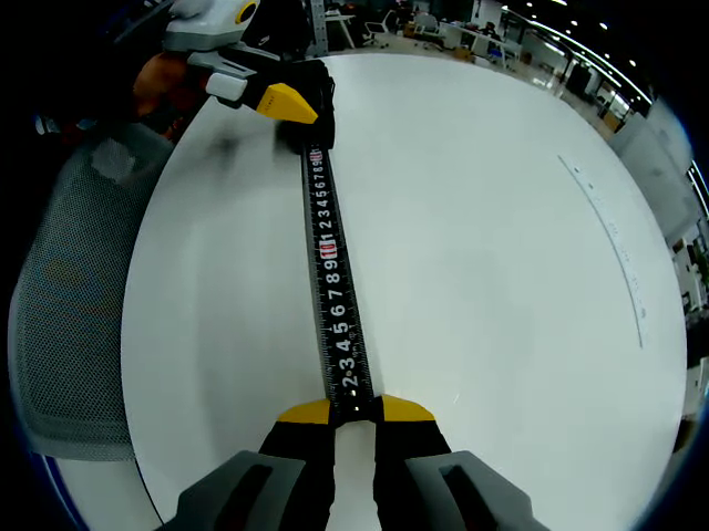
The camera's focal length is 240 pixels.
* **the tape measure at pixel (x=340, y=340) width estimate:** 2 cm
